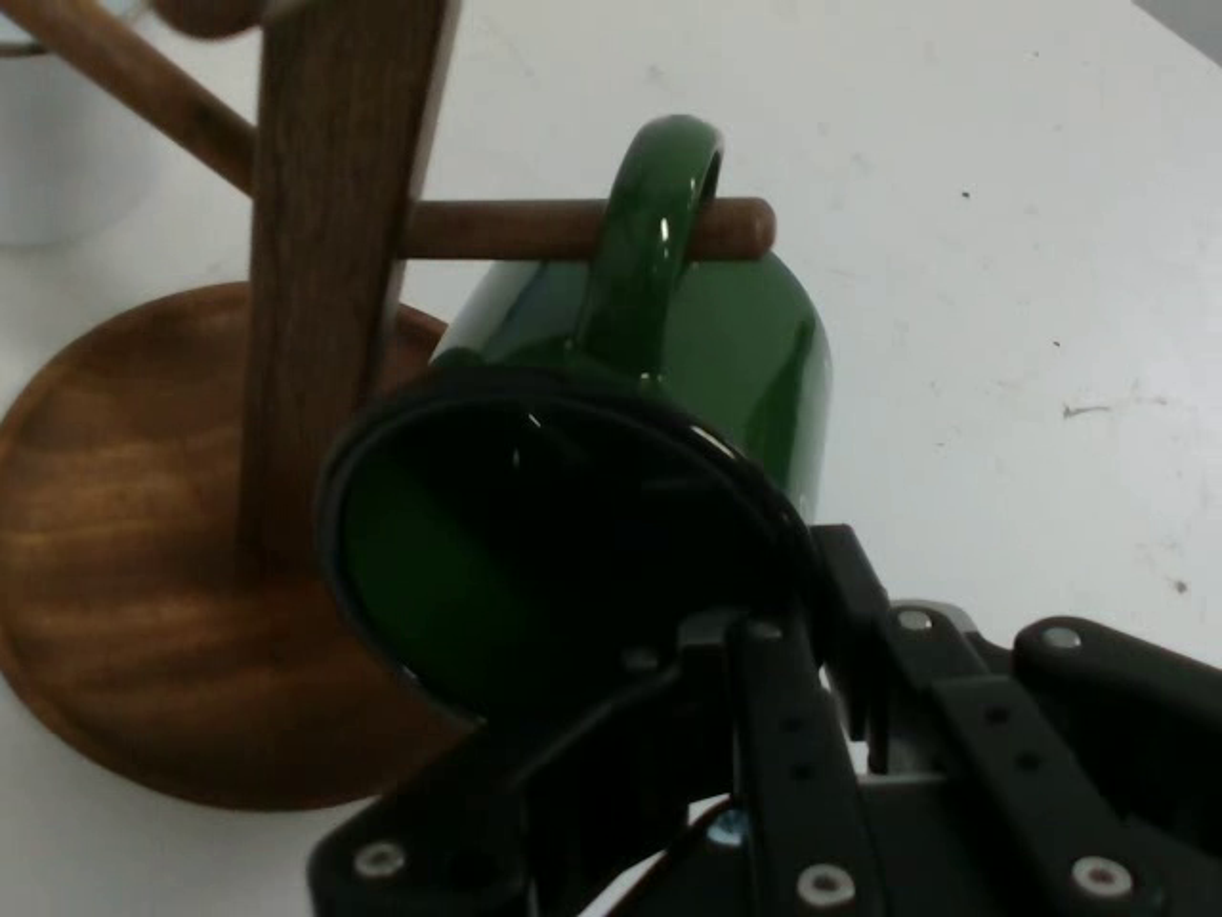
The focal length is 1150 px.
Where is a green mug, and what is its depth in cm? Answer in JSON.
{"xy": [592, 476], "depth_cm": 23.1}
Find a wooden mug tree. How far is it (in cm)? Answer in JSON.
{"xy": [176, 639], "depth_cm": 25.7}
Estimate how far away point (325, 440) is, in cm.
21.7
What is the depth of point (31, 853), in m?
0.246
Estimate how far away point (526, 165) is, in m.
0.383
